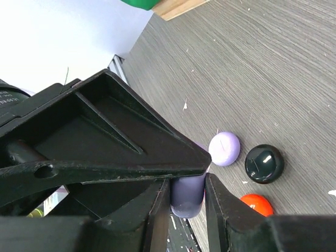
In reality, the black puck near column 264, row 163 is 47 mm wide.
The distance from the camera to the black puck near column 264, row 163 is 282 mm.
